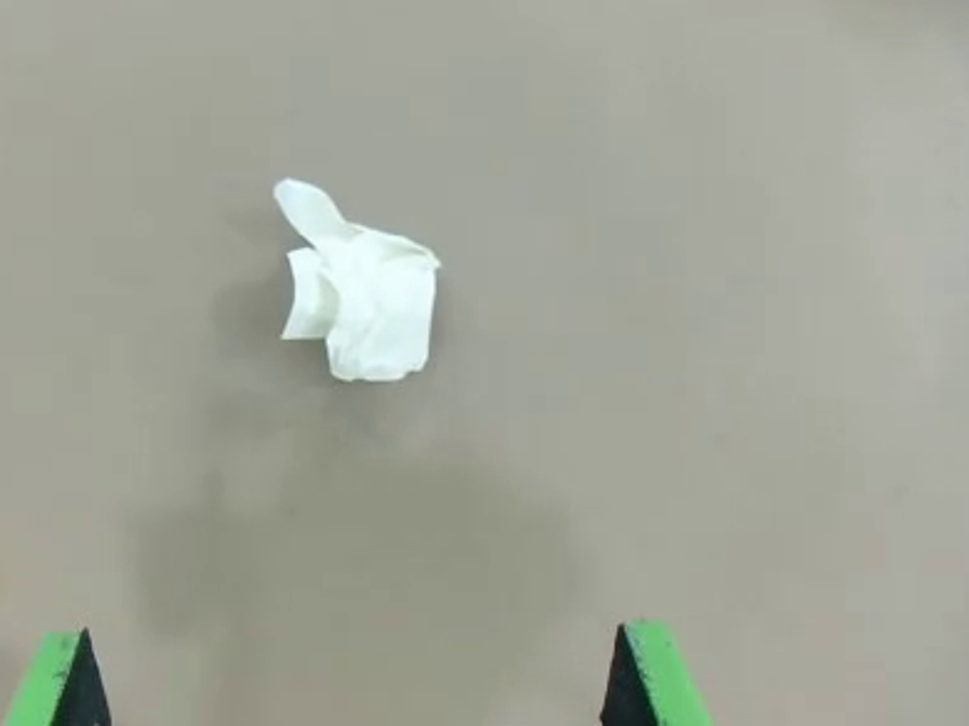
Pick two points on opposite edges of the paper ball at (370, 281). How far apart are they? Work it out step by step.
Physical size: about 5.1 cm
Edge pixels: (291, 281), (437, 281)
Size in pixels = 437 - 291 = 146 px
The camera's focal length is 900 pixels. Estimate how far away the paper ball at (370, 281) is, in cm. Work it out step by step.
Distance from the camera = focal length * physical size / size in pixels = 900 * 5.1 / 146 = 31.4 cm
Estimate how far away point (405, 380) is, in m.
0.326
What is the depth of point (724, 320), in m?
0.331
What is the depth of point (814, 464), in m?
0.331
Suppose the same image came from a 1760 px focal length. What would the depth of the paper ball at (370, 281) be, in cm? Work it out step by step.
Distance from the camera = focal length * physical size / size in pixels = 1760 * 5.1 / 146 = 61.5 cm
